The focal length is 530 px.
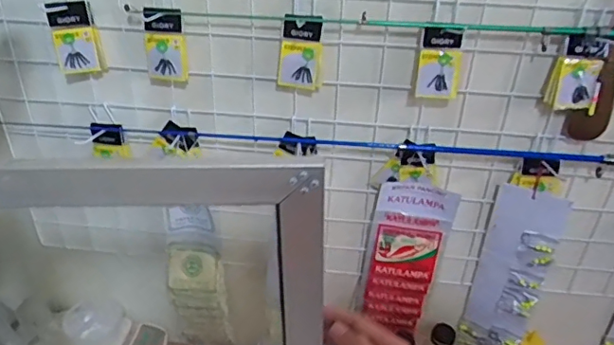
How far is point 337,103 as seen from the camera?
2.416ft

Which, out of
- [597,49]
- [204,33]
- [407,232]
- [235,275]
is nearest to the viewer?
[597,49]

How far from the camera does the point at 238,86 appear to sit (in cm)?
73.8

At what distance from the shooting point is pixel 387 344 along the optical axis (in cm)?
47.5

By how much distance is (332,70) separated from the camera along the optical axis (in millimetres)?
709

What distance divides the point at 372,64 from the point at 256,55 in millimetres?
155

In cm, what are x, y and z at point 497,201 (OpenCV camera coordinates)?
(27.5, 4.2, 76.8)

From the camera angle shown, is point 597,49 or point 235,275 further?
point 235,275

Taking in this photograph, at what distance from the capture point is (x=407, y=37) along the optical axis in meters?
0.668

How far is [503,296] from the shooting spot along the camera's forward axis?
84.2 cm

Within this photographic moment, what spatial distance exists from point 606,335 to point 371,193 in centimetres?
48.4

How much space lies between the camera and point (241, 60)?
71.7 cm

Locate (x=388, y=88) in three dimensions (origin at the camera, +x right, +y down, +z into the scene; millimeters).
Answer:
(109, -113, 719)

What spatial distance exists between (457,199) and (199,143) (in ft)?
1.264

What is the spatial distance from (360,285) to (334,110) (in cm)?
31.0

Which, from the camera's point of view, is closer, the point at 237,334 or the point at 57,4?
the point at 57,4

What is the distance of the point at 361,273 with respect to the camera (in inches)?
35.17

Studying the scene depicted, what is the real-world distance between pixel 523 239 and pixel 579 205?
0.090 meters

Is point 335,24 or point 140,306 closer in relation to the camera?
point 335,24

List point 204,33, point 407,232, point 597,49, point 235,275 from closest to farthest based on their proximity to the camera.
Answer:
1. point 597,49
2. point 204,33
3. point 407,232
4. point 235,275

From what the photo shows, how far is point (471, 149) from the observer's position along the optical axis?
0.719 m

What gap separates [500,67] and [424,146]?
0.141 m

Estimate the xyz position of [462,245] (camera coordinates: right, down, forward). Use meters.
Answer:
(0.243, 0.113, 0.832)
